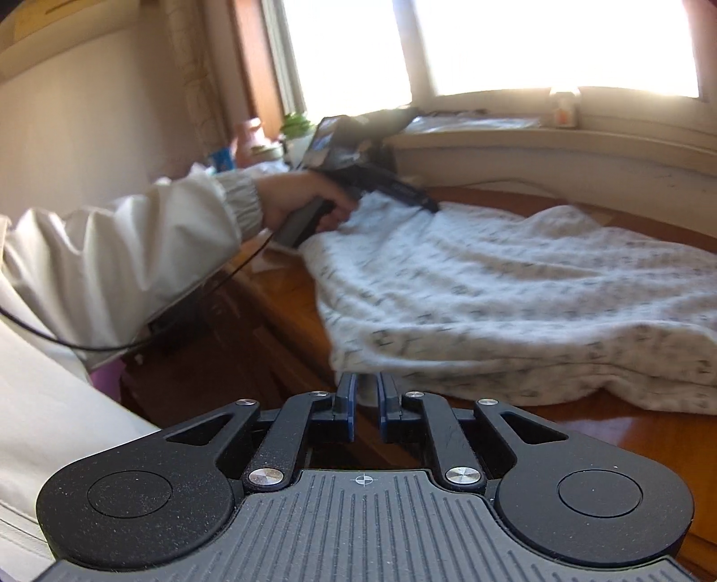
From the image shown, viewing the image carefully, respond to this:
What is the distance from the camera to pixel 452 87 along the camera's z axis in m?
0.605

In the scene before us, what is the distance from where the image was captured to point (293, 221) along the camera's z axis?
1.293 ft

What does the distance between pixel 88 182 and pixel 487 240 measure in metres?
2.067

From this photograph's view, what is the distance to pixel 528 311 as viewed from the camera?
217 mm

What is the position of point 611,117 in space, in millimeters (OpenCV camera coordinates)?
(406, -302, 365)

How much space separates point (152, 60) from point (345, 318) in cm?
206.7

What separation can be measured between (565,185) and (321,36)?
37.42 inches

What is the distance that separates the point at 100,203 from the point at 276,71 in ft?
4.148

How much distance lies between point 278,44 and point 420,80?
2.559 ft

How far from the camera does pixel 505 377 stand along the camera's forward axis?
7.12 inches

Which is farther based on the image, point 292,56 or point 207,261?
point 292,56

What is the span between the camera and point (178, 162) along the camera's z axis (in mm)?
1562

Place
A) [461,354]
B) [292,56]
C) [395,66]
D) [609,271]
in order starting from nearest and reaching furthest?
[461,354] → [609,271] → [395,66] → [292,56]

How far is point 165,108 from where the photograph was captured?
1406mm

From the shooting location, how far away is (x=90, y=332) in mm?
257

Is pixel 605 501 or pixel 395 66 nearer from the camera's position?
pixel 605 501

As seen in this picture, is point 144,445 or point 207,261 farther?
point 207,261

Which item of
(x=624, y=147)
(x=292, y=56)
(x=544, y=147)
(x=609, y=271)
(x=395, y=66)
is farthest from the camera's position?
(x=292, y=56)

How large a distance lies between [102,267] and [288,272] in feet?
0.712

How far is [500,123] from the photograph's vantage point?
0.470 m

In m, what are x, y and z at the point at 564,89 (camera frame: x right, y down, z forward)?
(0.314, -0.331, 0.367)

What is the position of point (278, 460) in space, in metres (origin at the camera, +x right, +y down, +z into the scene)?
(-0.017, 0.032, 0.063)

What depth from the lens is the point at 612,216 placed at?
1.160 feet
